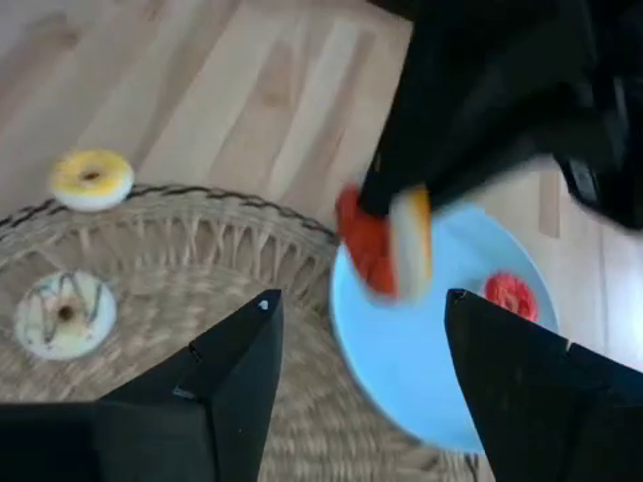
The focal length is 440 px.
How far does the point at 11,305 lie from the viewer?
9.81 inches

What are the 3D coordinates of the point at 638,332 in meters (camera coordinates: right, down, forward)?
(0.281, 0.081, 0.375)

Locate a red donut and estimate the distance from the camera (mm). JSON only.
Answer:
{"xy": [509, 293], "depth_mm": 330}

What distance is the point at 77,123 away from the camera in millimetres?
309

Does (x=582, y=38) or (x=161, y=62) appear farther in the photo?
(x=161, y=62)

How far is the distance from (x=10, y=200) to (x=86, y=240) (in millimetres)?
54

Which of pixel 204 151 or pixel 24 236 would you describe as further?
pixel 204 151

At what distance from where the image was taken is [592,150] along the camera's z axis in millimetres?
132

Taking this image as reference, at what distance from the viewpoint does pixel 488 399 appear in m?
0.084

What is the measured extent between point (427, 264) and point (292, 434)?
175 mm

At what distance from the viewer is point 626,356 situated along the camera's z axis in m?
0.360

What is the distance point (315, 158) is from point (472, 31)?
240mm

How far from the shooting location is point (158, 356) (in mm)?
259

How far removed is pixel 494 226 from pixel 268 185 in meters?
0.187

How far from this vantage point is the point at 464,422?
11.26 inches

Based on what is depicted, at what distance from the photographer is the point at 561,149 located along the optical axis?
0.134 metres

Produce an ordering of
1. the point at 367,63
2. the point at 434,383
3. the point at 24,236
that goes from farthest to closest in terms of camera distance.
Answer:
the point at 367,63 > the point at 434,383 > the point at 24,236

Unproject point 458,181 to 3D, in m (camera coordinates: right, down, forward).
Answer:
(0.043, -0.019, 0.134)
